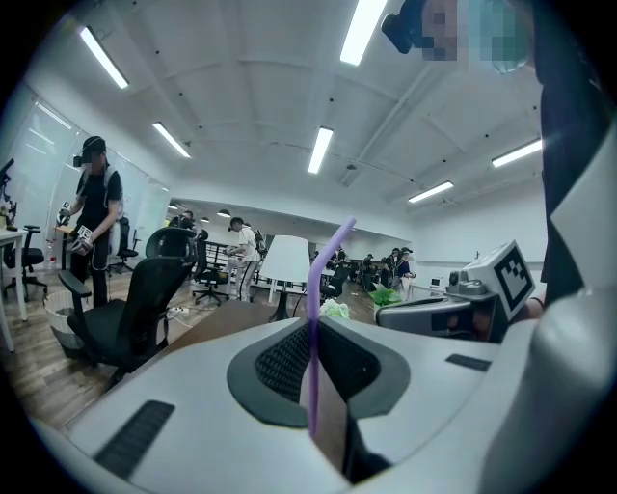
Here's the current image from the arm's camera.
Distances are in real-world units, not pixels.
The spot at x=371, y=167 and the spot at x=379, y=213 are 197.8 cm apart.
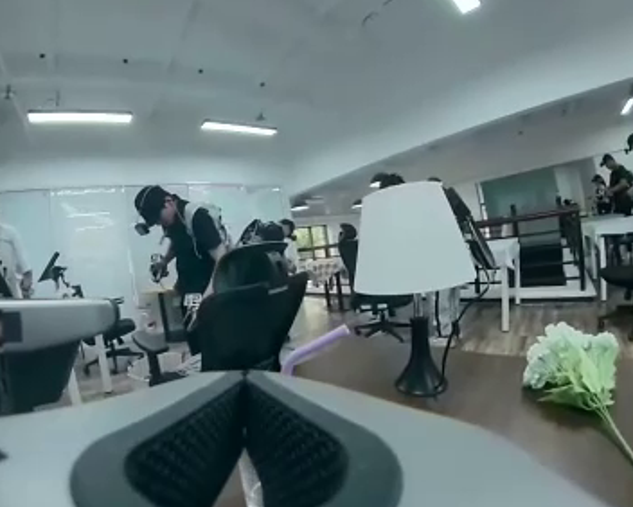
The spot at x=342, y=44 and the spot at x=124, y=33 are 285.6 cm apart.
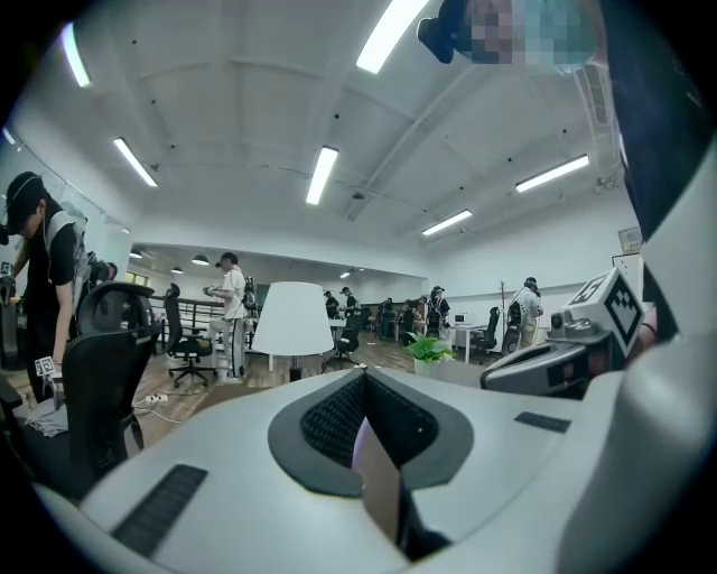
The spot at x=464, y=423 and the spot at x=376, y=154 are 336.7 cm apart.
